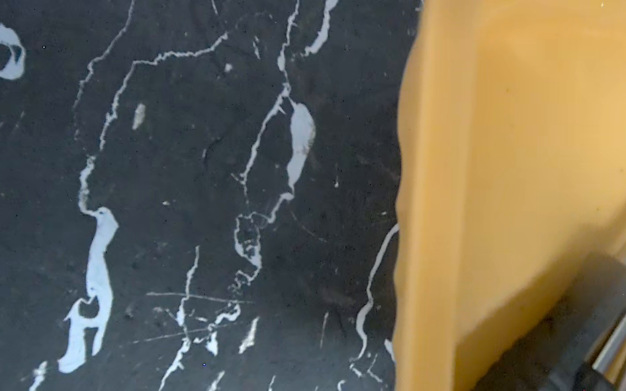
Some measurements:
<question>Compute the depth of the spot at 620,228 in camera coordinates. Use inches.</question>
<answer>5 inches</answer>
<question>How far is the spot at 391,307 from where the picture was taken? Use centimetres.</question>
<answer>15 centimetres</answer>
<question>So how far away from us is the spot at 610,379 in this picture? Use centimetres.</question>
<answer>11 centimetres</answer>
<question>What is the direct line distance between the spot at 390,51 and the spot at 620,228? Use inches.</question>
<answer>4 inches</answer>
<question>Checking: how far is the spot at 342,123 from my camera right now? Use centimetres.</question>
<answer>16 centimetres</answer>
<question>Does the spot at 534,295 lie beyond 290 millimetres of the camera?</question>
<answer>nope</answer>
